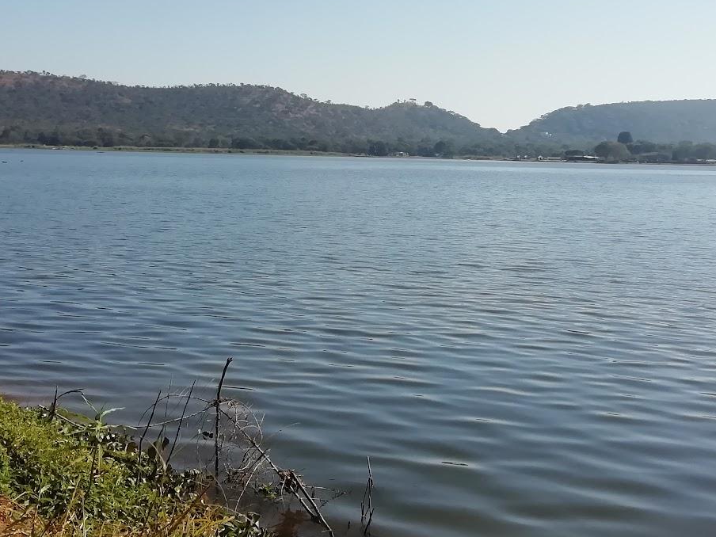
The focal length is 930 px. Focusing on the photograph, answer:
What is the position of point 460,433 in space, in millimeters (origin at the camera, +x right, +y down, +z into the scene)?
(1095, 1746, 10183)

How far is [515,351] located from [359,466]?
5588 millimetres

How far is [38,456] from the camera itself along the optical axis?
293 inches

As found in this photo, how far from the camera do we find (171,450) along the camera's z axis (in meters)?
8.92

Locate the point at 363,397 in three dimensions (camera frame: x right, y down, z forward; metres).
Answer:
(0.06, 1.55, 11.51)

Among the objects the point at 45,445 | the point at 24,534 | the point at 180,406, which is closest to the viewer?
the point at 24,534

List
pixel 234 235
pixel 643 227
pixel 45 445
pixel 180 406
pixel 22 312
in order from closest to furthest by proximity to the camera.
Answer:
pixel 45 445 → pixel 180 406 → pixel 22 312 → pixel 234 235 → pixel 643 227

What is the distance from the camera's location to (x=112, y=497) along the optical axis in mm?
6781

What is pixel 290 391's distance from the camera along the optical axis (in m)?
11.7

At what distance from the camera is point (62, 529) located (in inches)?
183

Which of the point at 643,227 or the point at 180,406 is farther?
the point at 643,227

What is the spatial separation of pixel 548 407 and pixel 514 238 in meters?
21.4

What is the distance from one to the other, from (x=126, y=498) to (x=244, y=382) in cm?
517

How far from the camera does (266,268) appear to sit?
2289cm

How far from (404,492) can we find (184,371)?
16.0ft

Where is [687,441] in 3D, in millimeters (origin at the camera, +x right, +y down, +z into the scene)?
(3508, 1823, 10195)

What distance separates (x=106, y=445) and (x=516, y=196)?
54944mm

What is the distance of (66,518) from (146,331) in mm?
10434

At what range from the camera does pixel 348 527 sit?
7.73 meters

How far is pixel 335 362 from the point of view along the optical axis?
13226 millimetres

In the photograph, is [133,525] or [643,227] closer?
[133,525]

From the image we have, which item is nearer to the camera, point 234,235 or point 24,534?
point 24,534

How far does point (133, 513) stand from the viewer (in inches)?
258
